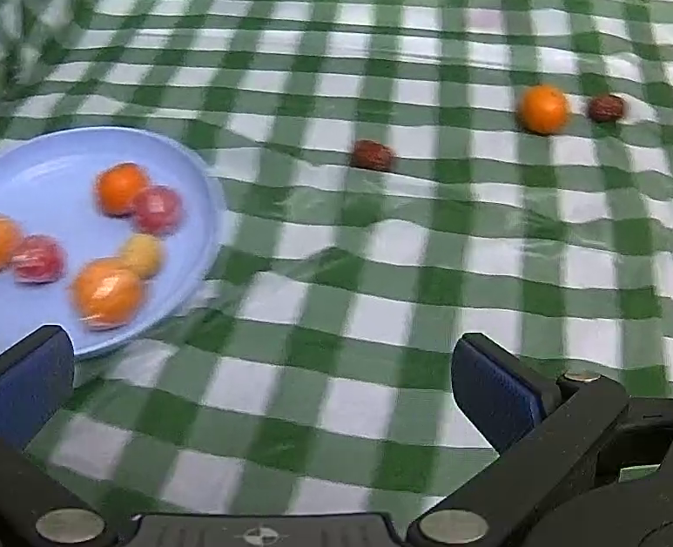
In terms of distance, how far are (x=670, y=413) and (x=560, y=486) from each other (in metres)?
0.029

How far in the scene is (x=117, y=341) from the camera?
320 millimetres

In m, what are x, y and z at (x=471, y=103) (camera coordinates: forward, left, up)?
(0.488, -0.107, 0.130)

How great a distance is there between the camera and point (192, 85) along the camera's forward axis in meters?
0.507

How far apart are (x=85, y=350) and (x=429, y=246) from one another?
0.209 meters

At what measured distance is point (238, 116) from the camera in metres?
0.483

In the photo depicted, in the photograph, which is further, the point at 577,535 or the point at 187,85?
the point at 187,85

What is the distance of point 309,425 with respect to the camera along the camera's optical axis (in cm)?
31.9

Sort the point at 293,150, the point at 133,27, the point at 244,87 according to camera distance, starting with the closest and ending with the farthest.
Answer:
the point at 293,150
the point at 244,87
the point at 133,27

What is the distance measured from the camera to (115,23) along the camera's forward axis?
578 millimetres

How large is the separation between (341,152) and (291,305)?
13.8cm

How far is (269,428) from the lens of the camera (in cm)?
31.8

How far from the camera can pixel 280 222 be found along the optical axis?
1.346 feet

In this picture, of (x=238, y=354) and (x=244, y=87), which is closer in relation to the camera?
(x=238, y=354)

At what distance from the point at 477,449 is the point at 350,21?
414 mm

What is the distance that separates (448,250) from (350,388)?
0.367 ft

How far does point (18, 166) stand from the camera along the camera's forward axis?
16.52 inches

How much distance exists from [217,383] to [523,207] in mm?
225

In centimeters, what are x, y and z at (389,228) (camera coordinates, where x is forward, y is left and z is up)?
(40.5, -3.3, 2.8)

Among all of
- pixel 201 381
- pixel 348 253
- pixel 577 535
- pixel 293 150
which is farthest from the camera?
pixel 293 150

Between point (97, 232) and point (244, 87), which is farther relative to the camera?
point (244, 87)

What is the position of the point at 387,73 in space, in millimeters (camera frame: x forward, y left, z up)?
(514, -44, 162)

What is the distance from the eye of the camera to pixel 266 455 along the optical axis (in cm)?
30.7
